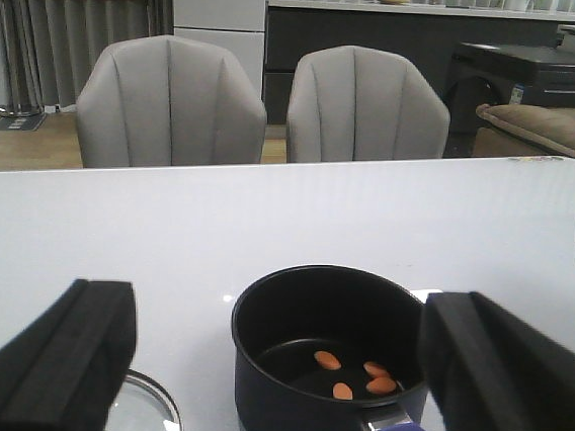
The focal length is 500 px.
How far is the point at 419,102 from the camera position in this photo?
1.390 meters

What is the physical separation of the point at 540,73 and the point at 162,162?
4.709ft

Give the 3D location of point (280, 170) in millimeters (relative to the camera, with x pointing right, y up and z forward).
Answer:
(-12, 85, 932)

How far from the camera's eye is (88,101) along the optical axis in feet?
3.879

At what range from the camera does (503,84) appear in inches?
79.07

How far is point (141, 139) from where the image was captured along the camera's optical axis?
1.308 metres

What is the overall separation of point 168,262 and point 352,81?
3.185 feet

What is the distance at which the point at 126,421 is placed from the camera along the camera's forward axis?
1.338 feet

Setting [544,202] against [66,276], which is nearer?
[66,276]

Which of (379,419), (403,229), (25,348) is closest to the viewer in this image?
(25,348)

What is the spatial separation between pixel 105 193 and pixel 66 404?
772 mm

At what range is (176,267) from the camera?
615 mm

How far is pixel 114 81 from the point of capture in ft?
4.062

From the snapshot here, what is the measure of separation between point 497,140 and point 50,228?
62.57 inches

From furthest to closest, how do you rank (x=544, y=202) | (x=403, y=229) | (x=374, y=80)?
1. (x=374, y=80)
2. (x=544, y=202)
3. (x=403, y=229)

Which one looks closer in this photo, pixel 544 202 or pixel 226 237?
pixel 226 237

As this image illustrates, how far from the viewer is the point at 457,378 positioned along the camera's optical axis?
91mm

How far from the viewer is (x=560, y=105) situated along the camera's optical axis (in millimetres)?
1925

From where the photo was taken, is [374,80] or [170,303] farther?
[374,80]

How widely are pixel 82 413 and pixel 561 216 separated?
89.3cm

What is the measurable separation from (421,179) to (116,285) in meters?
0.890

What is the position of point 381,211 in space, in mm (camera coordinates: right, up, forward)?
(150, 6, 799)

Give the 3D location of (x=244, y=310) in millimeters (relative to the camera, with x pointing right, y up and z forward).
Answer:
(-37, -82, 432)
